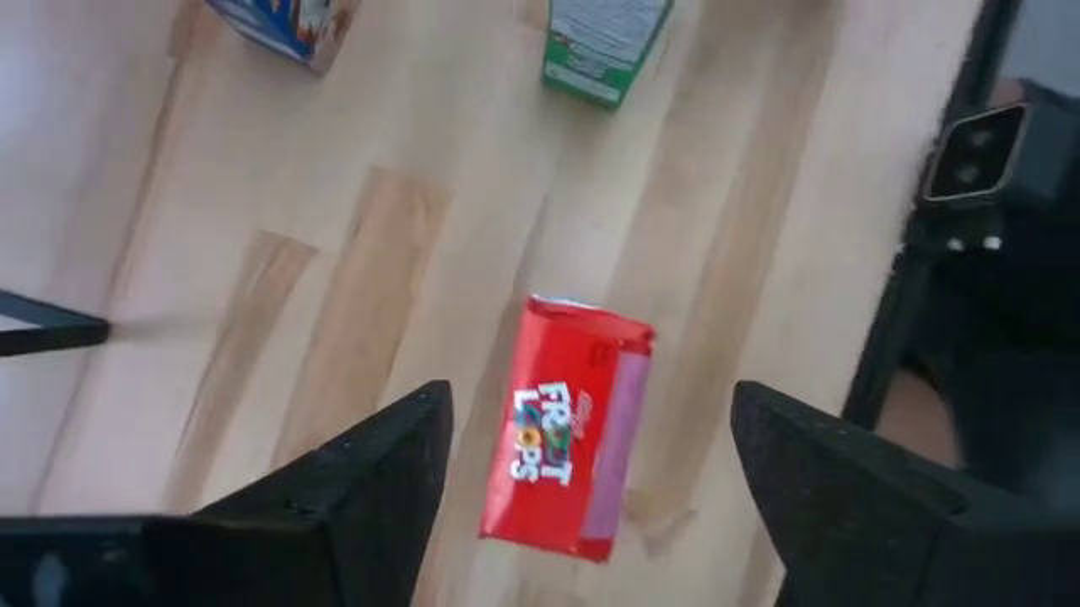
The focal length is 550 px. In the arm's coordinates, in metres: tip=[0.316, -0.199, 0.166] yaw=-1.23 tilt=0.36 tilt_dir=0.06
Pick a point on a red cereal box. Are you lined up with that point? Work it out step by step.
Red cereal box: at (583, 353)
Where the gripper would land: (564, 375)
Gap right in the image ~ 0.006 m
Gap up in the image ~ 0.007 m
Image right, in the arm's axes = (cos(yaw), sin(yaw)) = (cos(-1.23), sin(-1.23)) = (0.334, -0.942)
Image up, in the arm's axes = (-sin(yaw), cos(yaw)) = (0.942, 0.334)
Move = gap right * image right + gap up * image up = 0.006 * (0.334, -0.942) + 0.007 * (0.942, 0.334) = (0.009, -0.003) m
Target = tip + move = (0.316, -0.199) + (0.009, -0.003) = (0.325, -0.202) m
Length of the move = sqrt(0.009**2 + (-0.003)**2) = 0.009 m
Lined up (within 0.02 m)? 0.009 < 0.02, so yes
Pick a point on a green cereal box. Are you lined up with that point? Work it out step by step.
Green cereal box: at (601, 31)
Where the gripper would land: (564, 375)
Gap right in the image ~ 0.020 m
Gap up in the image ~ 0.121 m
Image right, in the arm's axes = (cos(yaw), sin(yaw)) = (cos(-1.23), sin(-1.23)) = (0.334, -0.942)
Image up, in the arm's axes = (-sin(yaw), cos(yaw)) = (0.942, 0.334)
Move = gap right * image right + gap up * image up = 0.020 * (0.334, -0.942) + 0.121 * (0.942, 0.334) = (0.121, 0.022) m
Target = tip + move = (0.316, -0.199) + (0.121, 0.022) = (0.437, -0.177) m
Length of the move = sqrt(0.121**2 + 0.022**2) = 0.123 m
Lined up (within 0.02 m)? 0.123 >= 0.02, so no
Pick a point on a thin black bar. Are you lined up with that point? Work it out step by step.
Thin black bar: at (70, 329)
Where the gripper would land: (564, 375)
Gap right in the image ~ -0.209 m
Gap up in the image ~ 0.009 m
Image right, in the arm's axes = (cos(yaw), sin(yaw)) = (cos(-1.23), sin(-1.23)) = (0.334, -0.942)
Image up, in the arm's axes = (-sin(yaw), cos(yaw)) = (0.942, 0.334)
Move = gap right * image right + gap up * image up = -0.209 * (0.334, -0.942) + 0.009 * (0.942, 0.334) = (-0.061, 0.200) m
Target = tip + move = (0.316, -0.199) + (-0.061, 0.200) = (0.255, 0.001) m
Length of the move = sqrt((-0.061)**2 + 0.200**2) = 0.209 m
Lined up (within 0.02 m)? 0.209 >= 0.02, so no
